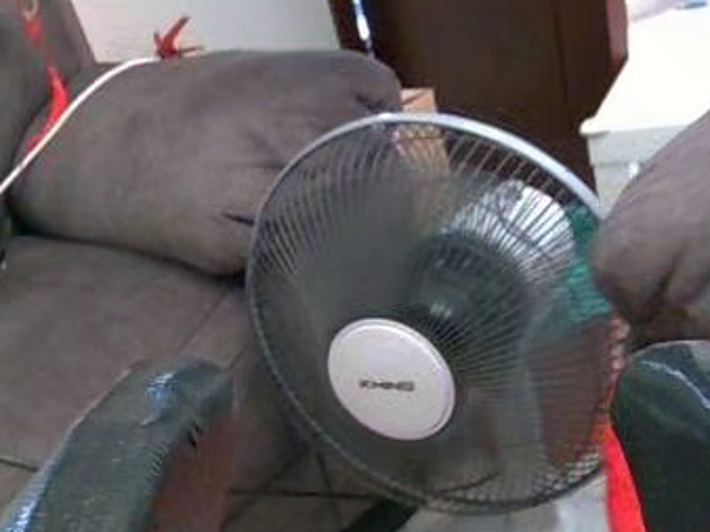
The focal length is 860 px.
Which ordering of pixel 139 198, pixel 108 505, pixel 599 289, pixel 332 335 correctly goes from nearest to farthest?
pixel 108 505, pixel 599 289, pixel 332 335, pixel 139 198

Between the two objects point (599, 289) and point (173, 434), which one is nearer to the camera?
point (173, 434)

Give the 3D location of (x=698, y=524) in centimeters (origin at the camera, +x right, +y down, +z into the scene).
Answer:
(3.3, 2.5, 8.0)

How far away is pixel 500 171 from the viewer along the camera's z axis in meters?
0.607

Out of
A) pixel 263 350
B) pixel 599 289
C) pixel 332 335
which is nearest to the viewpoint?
pixel 599 289

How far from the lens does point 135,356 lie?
751 mm

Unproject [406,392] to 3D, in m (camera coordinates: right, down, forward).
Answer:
(0.038, 0.094, 0.629)

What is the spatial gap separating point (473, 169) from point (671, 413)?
0.534 meters

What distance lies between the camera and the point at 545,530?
0.899 m

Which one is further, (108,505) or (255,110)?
(255,110)

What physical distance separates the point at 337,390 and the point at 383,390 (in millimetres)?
42

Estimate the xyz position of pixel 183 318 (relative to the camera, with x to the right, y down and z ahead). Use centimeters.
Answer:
(-15.9, 4.9, 78.4)

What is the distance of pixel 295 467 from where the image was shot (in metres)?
0.826

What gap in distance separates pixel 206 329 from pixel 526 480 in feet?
1.042

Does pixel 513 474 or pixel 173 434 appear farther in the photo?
pixel 513 474

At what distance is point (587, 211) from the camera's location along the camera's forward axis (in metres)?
0.589

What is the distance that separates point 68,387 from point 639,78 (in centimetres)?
92.8

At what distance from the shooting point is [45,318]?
31.33 inches

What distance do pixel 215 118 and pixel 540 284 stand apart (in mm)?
384

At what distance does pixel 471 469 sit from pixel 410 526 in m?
0.430

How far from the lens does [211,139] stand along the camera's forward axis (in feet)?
2.693

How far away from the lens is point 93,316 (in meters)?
0.790

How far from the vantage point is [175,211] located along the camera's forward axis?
811 mm
